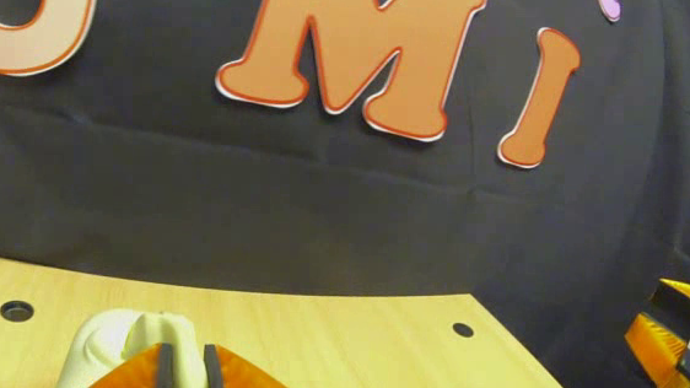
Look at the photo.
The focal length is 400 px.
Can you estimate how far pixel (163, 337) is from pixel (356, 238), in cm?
around 61.0 centimetres
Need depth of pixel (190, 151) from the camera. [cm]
around 53.3 centimetres
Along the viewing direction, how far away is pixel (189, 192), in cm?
around 56.8 centimetres
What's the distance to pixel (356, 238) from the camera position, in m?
around 0.736 metres
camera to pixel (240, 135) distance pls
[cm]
around 54.8 centimetres
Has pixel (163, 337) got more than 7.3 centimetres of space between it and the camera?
yes
